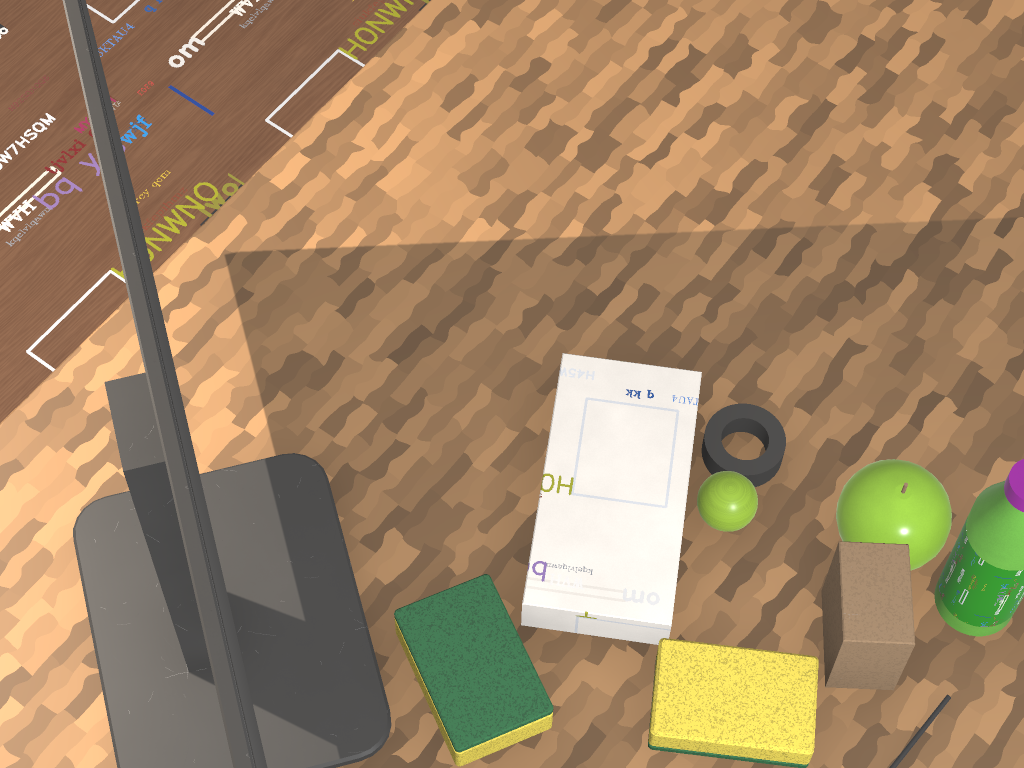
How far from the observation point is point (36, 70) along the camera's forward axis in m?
2.347

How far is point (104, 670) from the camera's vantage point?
1.267m

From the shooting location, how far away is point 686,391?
1.347 metres

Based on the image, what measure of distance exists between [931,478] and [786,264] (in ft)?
0.731

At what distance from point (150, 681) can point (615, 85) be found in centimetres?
57.2

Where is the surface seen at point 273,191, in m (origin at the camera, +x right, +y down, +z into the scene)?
(-0.173, -0.140, 1.467)

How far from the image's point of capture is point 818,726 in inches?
49.81

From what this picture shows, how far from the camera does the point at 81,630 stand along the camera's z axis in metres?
1.291

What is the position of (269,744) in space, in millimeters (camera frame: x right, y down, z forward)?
(-149, 222, 1244)

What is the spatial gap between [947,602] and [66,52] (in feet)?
4.720

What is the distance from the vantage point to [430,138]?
149.3cm

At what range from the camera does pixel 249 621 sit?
1285 millimetres

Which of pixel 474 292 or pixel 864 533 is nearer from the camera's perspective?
pixel 864 533

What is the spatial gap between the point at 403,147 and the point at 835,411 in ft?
1.226

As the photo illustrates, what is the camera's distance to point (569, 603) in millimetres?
1268

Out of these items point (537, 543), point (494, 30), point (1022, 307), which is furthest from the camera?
point (494, 30)
